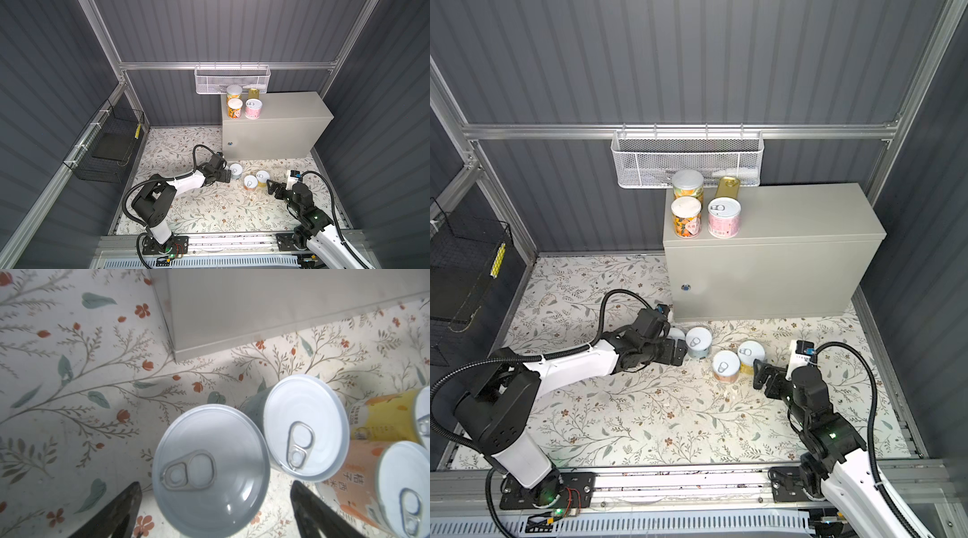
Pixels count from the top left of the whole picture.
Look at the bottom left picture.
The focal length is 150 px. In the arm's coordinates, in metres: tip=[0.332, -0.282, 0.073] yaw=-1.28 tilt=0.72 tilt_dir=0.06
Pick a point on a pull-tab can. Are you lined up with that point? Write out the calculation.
Pull-tab can: pixel (211, 471)
Where the gripper would land if lowered vertically: (214, 491)
Error right in the picture ≈ -0.002 m
Error up in the picture ≈ 0.011 m
Picture right, in the arm's axes = (cos(yaw), sin(yaw)) = (cos(-1.28), sin(-1.28)) = (0.287, -0.958)
Picture up, in the arm's axes = (-sin(yaw), cos(yaw)) = (0.958, 0.287)
Move = error right × picture right + error up × picture up = -0.002 × (0.287, -0.958) + 0.011 × (0.958, 0.287) = (0.010, 0.005) m
Target = tip + move = (0.332, -0.282) + (0.010, 0.005) = (0.342, -0.277) m
Length of the move = √(0.010² + 0.005²) = 0.011 m
Lined up (within 0.02 m)? 0.011 < 0.02, so yes
